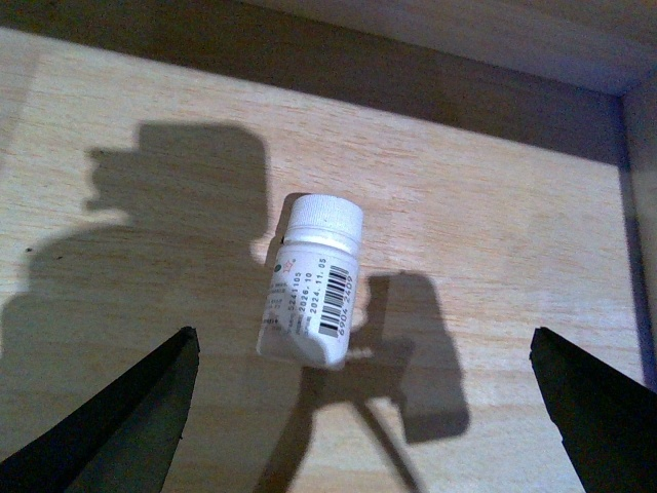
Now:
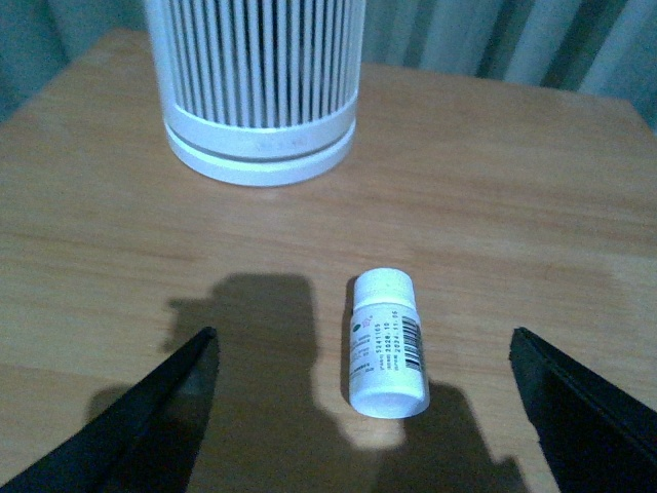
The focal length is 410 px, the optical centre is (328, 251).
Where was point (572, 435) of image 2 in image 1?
on the gripper
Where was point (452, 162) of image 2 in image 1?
out of view
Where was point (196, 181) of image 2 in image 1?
out of view
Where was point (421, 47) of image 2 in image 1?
out of view
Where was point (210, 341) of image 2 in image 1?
on the gripper
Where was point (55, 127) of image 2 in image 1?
out of view
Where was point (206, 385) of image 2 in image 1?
on the gripper
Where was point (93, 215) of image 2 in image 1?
out of view
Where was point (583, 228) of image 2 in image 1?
out of view
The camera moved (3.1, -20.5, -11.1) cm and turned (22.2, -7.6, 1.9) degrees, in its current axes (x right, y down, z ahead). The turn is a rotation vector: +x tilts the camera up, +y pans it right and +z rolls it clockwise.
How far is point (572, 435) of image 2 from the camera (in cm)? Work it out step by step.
Same point in image 1: it moves with the camera, so can't triangulate
Estimated depth ≈ 8.0 cm
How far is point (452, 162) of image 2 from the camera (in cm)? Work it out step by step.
Same point in image 1: out of view, so can't triangulate
Estimated depth ≈ 27.8 cm
